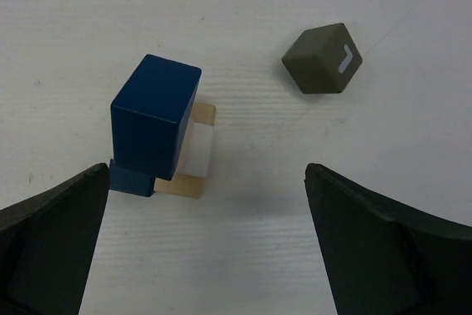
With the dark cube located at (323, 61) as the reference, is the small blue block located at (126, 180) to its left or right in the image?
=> Left
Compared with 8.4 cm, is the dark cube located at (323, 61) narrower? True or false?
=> True
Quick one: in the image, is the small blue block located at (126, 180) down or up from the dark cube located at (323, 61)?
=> Down
